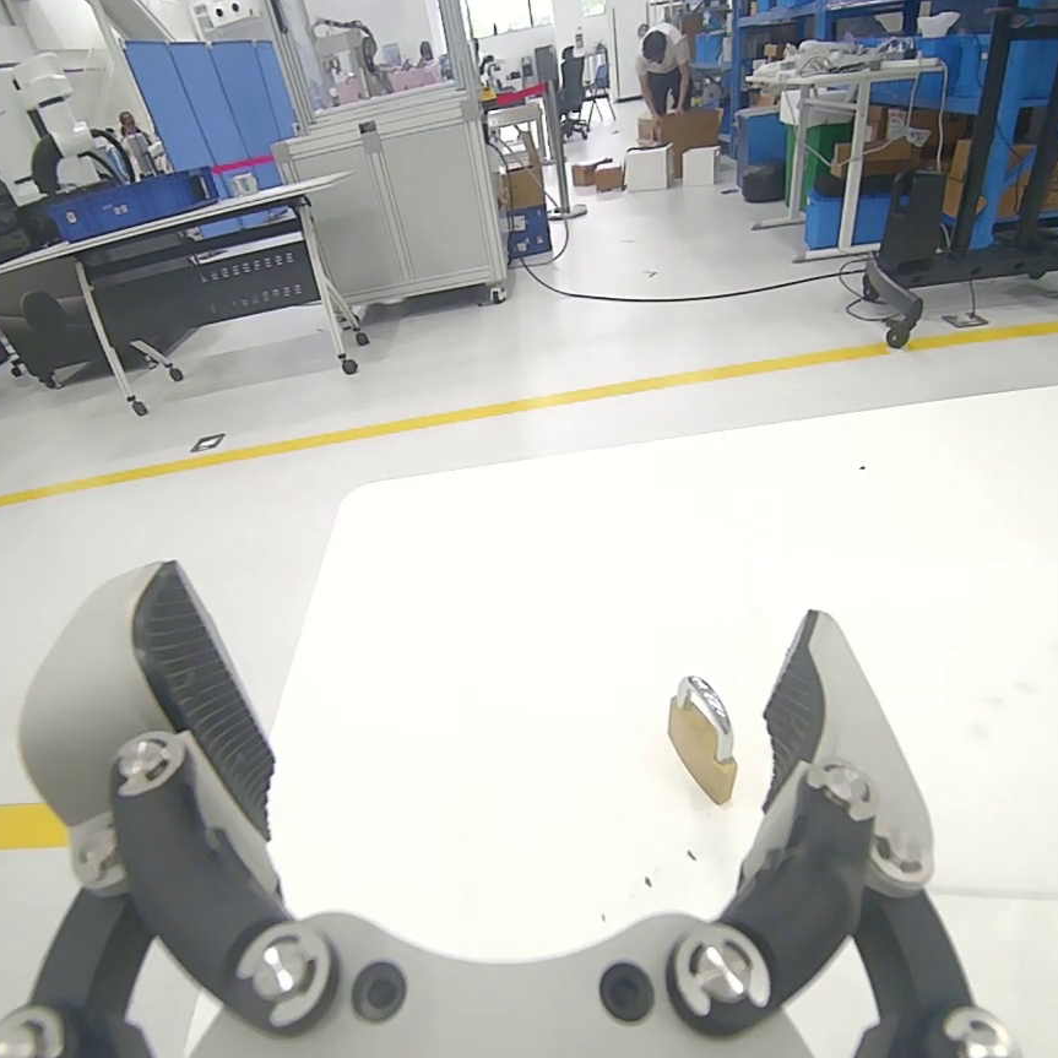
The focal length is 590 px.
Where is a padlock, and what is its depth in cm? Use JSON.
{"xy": [698, 720], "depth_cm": 26.2}
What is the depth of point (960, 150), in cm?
224.3
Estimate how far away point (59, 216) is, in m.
2.65
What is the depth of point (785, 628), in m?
0.34
